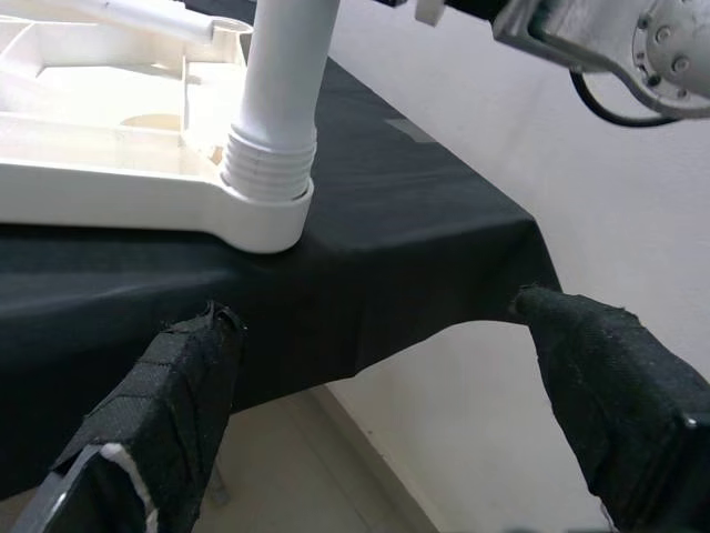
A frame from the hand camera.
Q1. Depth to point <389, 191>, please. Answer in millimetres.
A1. roughly 405 millimetres

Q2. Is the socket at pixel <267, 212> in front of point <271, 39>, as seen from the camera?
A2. no

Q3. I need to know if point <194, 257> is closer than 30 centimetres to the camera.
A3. yes

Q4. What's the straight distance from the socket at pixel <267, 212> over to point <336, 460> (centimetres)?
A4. roughly 75.3 centimetres

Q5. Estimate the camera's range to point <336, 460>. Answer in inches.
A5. roughly 34.9 inches

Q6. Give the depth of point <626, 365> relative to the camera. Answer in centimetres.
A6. roughly 7.1 centimetres

